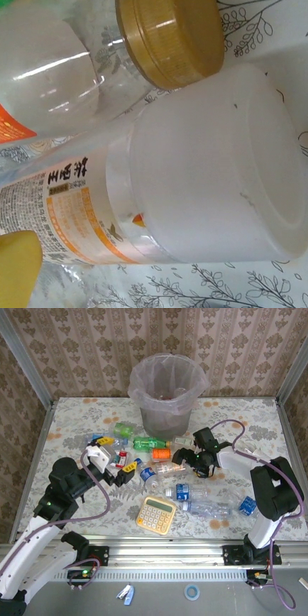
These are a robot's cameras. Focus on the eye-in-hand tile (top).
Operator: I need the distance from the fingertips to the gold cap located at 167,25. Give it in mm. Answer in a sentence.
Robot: From the end effector fingertips to the gold cap located at 167,25 it is 68 millimetres.
